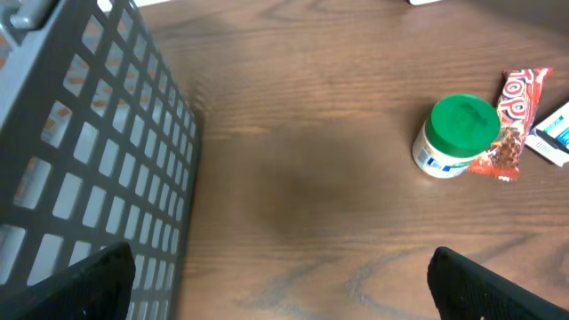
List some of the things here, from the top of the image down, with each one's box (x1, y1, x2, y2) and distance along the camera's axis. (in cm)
gray plastic basket: [0, 0, 200, 320], 19.7 cm
red brown snack wrapper: [469, 68, 552, 181], 34.4 cm
white jar with green lid: [413, 94, 501, 178], 28.7 cm

